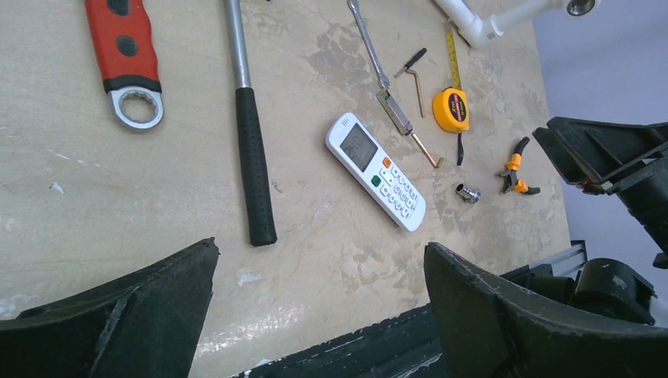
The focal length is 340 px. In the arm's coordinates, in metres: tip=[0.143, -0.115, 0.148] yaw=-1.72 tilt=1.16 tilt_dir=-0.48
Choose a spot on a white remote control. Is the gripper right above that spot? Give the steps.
White remote control: pixel (354, 146)
Spot straight below the gripper: (219, 253)
Error right in the picture ≈ 0.115 m
Error up in the picture ≈ 0.104 m
Picture right, in the arm's axes = (cos(yaw), sin(yaw)) = (cos(-1.72), sin(-1.72)) = (-0.149, -0.989)
Picture up, in the arm's axes = (-sin(yaw), cos(yaw)) = (0.989, -0.149)
Move = error right * picture right + error up * picture up = 0.115 * (-0.149, -0.989) + 0.104 * (0.989, -0.149) = (0.086, -0.129) m
Target = tip + move = (0.143, -0.115) + (0.086, -0.129) = (0.229, -0.244) m
Length of the move = sqrt(0.086^2 + (-0.129)^2) = 0.155 m
Lined up (within 0.02 m)? 0.155 >= 0.02, so no
